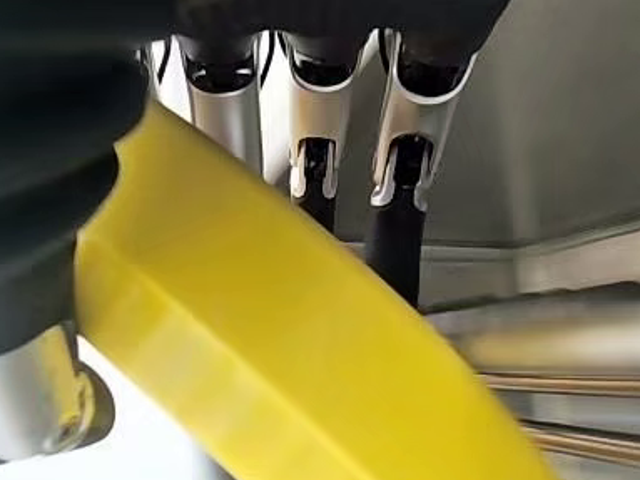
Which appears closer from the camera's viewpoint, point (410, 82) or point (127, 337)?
point (127, 337)

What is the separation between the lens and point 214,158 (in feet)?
0.30

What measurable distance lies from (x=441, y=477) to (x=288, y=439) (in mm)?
26

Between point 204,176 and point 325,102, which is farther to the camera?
point 325,102

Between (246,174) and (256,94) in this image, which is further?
(256,94)

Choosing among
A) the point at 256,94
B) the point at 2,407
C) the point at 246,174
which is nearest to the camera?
the point at 2,407

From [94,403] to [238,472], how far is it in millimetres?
30

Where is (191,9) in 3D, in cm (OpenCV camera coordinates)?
(-1.8, -3.3, 7.6)

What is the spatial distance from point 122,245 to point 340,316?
3.8cm

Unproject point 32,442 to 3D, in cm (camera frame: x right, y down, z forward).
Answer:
(-4.6, 3.2, 8.0)

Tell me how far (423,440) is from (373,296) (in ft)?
0.08

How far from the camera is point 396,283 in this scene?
0.14 m

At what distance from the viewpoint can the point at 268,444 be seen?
84mm

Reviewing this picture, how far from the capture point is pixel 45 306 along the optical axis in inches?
2.76

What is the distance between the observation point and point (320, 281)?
0.09 meters

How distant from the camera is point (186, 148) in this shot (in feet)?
0.30

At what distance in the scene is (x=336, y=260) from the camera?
0.09 m

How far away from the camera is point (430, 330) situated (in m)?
0.10

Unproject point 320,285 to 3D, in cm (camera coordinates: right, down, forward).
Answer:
(0.0, 0.8, 9.1)

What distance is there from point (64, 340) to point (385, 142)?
0.10 m

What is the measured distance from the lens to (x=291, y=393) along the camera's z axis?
0.08 metres

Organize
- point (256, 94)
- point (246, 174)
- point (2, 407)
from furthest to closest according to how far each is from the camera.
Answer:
point (256, 94) → point (246, 174) → point (2, 407)

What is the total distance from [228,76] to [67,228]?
6.7 centimetres
